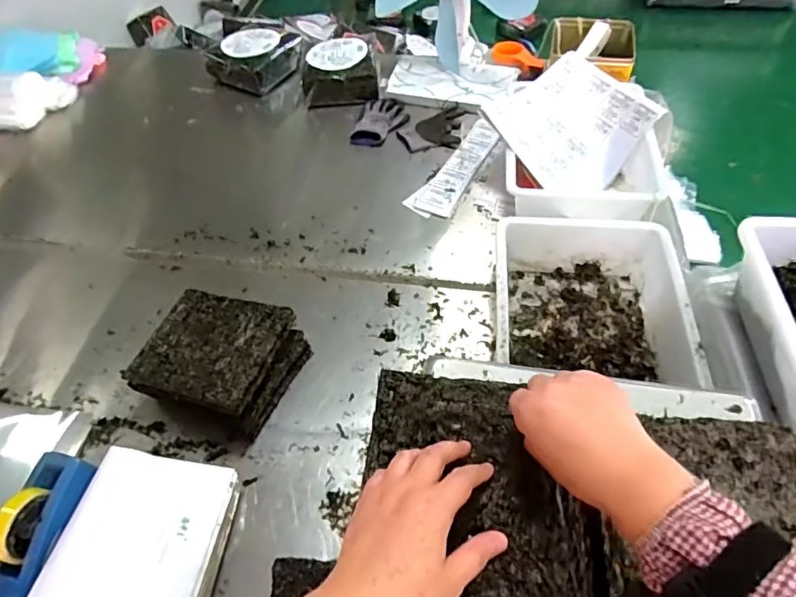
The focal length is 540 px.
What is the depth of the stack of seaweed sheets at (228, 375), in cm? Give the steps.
Edge pixels: (121, 375), (311, 352)
Actual size: about 30.0 cm
Size in the image = sqrt((311 - 121)^2 + (375 - 352)^2) = 191 px
Distance from the camera = focal length * actual size / size in the image = 540 * 30.0 / 191 = 84.8 cm
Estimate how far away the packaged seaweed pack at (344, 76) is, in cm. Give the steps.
Edge pixels: (301, 74), (378, 74)
Actual size: about 19.6 cm
Size in the image = 378 - 301 = 77 px
Distance from the camera = focal length * actual size / size in the image = 540 * 19.6 / 77 = 137.5 cm
